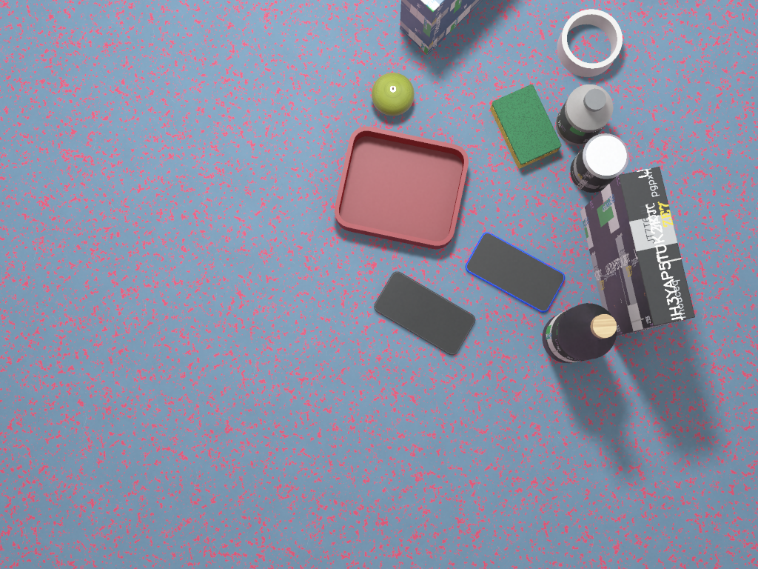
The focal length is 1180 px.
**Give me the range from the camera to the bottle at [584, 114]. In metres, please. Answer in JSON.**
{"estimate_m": 1.69}

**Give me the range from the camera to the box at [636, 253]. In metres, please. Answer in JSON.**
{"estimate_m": 1.50}

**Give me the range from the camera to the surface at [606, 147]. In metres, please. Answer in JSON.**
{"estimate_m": 1.69}

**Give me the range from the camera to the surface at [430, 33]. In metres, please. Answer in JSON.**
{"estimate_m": 1.72}

